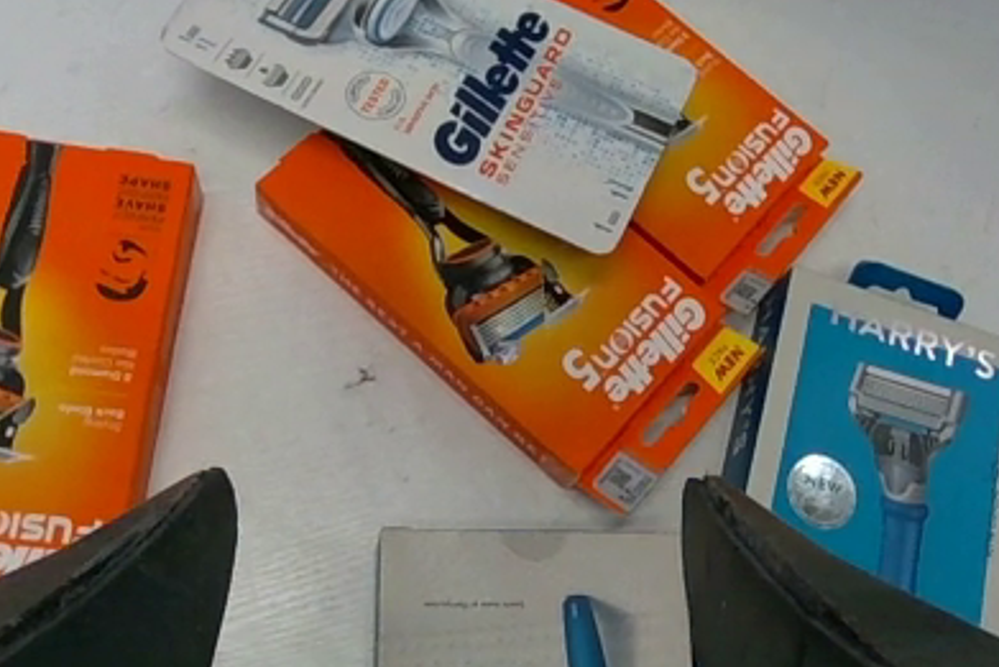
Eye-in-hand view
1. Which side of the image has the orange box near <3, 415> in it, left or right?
left
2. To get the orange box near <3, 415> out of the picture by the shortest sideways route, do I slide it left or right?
left
